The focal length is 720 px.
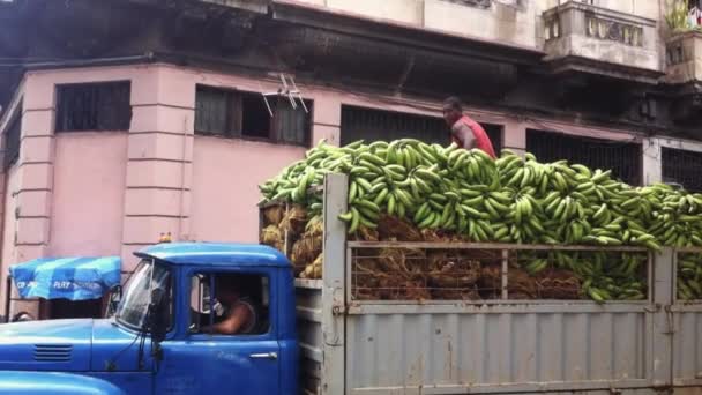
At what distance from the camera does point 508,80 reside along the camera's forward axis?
43.3 feet

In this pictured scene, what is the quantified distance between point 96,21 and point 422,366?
7985mm

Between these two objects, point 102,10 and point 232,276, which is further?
point 102,10

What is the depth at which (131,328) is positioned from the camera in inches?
179

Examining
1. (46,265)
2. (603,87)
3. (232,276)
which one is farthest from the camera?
(603,87)

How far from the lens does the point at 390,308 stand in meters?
4.68

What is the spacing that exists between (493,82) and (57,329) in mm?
9993

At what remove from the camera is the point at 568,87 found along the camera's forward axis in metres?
13.7

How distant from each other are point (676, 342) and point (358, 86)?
7703 mm

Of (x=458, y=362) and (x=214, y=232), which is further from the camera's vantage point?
(x=214, y=232)

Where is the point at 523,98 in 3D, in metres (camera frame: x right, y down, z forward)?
(3.30, -1.89, 13.84)

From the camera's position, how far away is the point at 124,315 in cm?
475

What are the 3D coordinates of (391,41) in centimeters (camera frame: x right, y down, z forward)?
(68, -261, 1209)

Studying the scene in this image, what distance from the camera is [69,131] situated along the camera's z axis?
11.1m

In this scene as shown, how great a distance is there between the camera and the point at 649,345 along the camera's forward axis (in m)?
5.32

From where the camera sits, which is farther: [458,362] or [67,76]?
[67,76]

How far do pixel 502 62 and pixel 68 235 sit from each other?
7.92m

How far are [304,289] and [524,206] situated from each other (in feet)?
5.47

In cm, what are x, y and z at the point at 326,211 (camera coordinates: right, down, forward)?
(-16, 9, 465)

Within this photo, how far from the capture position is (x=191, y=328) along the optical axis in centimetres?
449

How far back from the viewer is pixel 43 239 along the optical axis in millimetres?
10750

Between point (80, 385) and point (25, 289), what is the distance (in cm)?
656

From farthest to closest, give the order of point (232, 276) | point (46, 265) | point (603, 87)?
point (603, 87) → point (46, 265) → point (232, 276)
